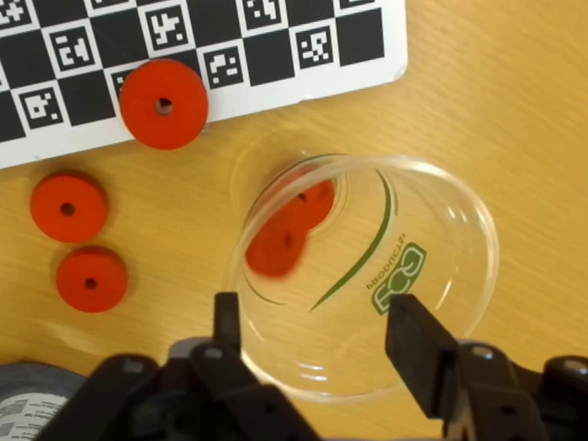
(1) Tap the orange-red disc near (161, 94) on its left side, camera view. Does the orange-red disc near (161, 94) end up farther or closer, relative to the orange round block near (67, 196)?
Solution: Farther
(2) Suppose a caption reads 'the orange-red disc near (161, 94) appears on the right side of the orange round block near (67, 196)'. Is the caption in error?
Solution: No
